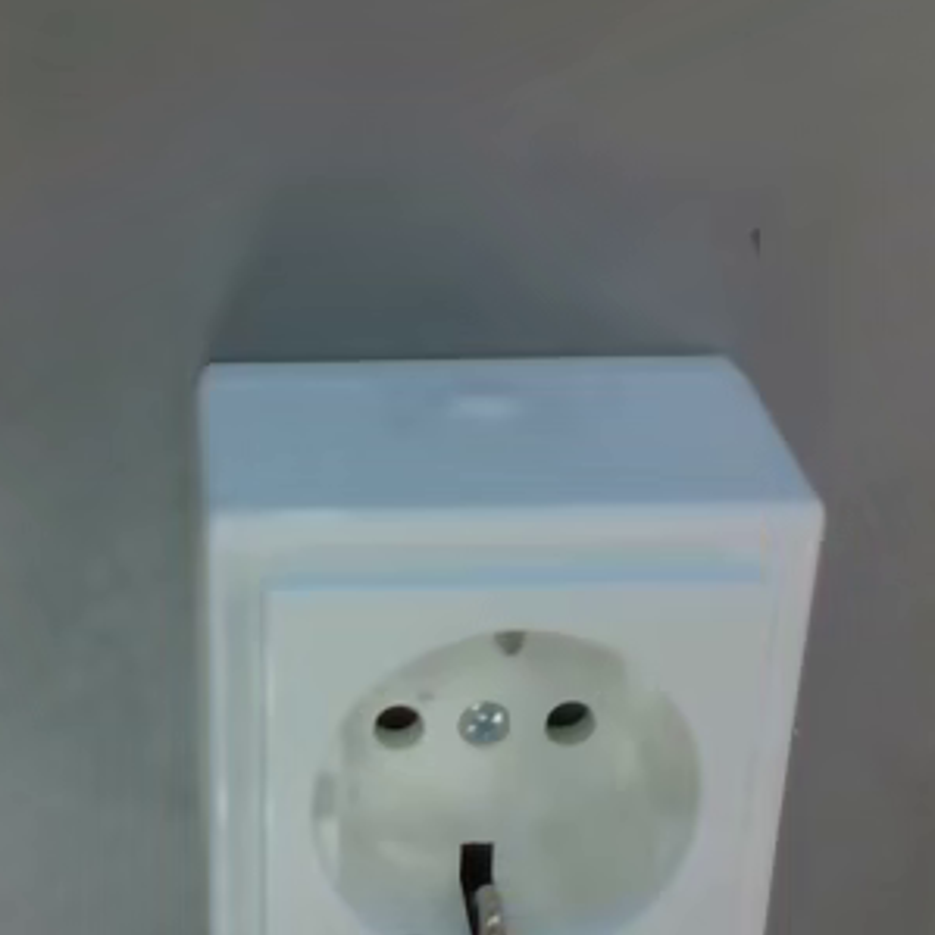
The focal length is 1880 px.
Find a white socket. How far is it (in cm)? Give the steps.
Location: (505, 589)
Opposite edges: (207, 692), (795, 680)
Size in pixels = sqrt((795 - 207)^2 + (692 - 680)^2) = 588 px
Physical size: about 6.0 cm
Distance = focal length * physical size / size in pixels = 1880 * 6.0 / 588 = 19.2 cm
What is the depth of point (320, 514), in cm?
18.5
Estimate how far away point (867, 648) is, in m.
0.24
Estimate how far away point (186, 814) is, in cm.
25.3
